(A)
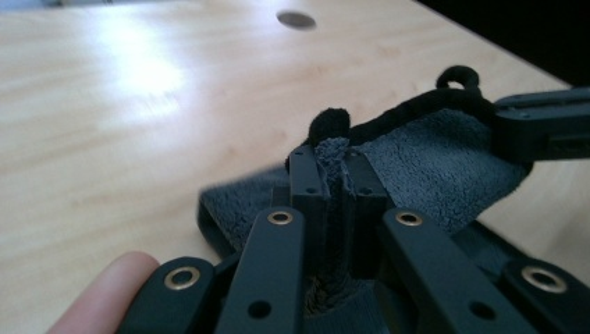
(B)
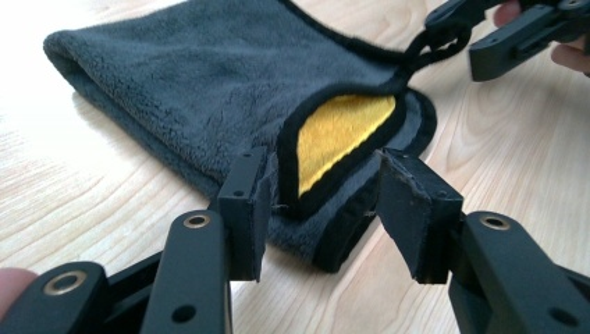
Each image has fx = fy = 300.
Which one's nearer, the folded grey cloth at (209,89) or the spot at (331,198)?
The spot at (331,198) is closer.
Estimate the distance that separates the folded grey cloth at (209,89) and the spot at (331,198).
3.6 inches
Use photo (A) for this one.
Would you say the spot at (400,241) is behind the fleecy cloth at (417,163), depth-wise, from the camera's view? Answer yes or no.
No.
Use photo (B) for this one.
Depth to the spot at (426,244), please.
I'd say 2.9 inches.
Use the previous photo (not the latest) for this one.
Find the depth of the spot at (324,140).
Approximately 4.2 inches.
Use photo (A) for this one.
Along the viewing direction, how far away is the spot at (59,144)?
Somewhere near 7.6 inches.
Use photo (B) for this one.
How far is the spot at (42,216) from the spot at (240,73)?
4.8 inches
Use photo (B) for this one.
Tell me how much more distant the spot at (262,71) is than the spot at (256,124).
1.3 inches farther.
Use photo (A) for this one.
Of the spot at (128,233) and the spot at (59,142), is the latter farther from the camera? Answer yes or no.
Yes.
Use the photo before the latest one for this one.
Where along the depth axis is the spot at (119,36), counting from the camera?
The depth is 11.2 inches.
